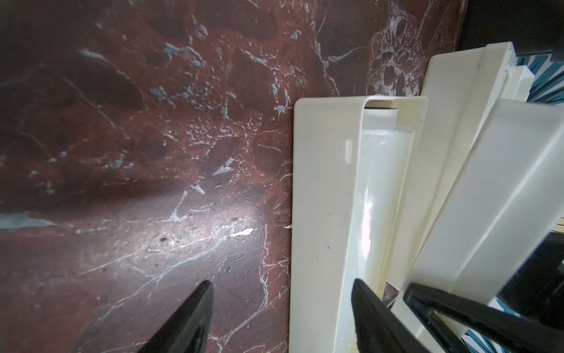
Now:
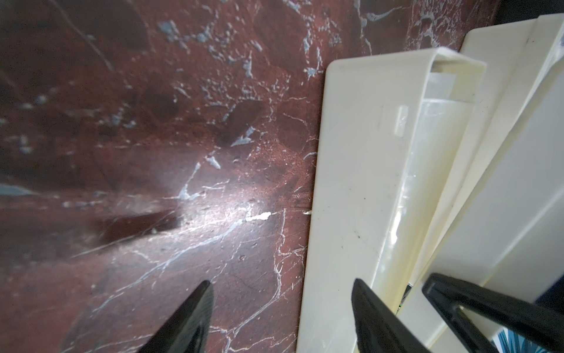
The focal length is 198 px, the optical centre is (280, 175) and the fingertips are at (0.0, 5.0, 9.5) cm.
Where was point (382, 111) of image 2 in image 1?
[335, 142]
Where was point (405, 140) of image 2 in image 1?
[353, 166]
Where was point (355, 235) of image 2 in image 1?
[325, 246]
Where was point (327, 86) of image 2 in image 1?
[295, 119]
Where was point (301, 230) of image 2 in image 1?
[283, 243]
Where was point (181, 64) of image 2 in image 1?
[169, 117]
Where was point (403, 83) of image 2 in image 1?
[346, 123]
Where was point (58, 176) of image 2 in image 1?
[73, 210]
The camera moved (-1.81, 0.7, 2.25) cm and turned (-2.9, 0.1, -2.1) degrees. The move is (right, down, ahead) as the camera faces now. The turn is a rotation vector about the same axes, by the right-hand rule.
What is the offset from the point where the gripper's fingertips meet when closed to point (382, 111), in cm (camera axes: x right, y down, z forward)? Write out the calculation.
Same point in image 1: (335, 142)
Lens distortion: small
Without the rotation = (335, 142) rotated by (2.9, -0.1, 2.1) degrees = (337, 134)
Shift in x = 337 - 382 = -45 px
Pixels from centre = 337 - 280 = 57 px
Depth = (focal length * move right - pixels from centre * move ahead) / shift = (198 * (-1.81) - 57 * 2.25) / (-45) = (-358.38 - 128.25) / (-45) = -486.63 / (-45) = 10.8 cm
Right of the camera: about 5.6 cm
Down from the camera: about -3.3 cm
From the fingertips = (right, down, depth) - fingertips = (5.6, -3.3, 10.8) - (0.0, 5.0, 9.5) = (5.6, -8.3, 1.3) cm
Is that point where the fingertips would close? no
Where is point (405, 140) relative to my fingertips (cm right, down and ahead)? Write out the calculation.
Same point in image 1: (353, 166)
Lens distortion: small
Without the rotation = (353, 166) rotated by (2.9, -0.1, 2.1) degrees = (353, 159)
Shift in x = 353 - 405 = -52 px
Pixels from centre = 353 - 280 = 73 px
Depth = (focal length * move right - pixels from centre * move ahead) / shift = (198 * (-1.81) - 73 * 2.25) / (-52) = (-358.38 - 164.25) / (-52) = -522.63 / (-52) = 10.1 cm
Right of the camera = (x - centre x) * depth / focal length = (405 - 280) * 10.1 / 198 = 6.4 cm
Down from the camera = (y - centre y) * depth / focal length = (140 - 175) * 10.1 / 198 = -1.8 cm
From the fingertips = (right, down, depth) - fingertips = (6.4, -1.8, 10.1) - (0.0, 5.0, 9.5) = (6.4, -6.8, 0.6) cm
Is that point where the fingertips would close? no
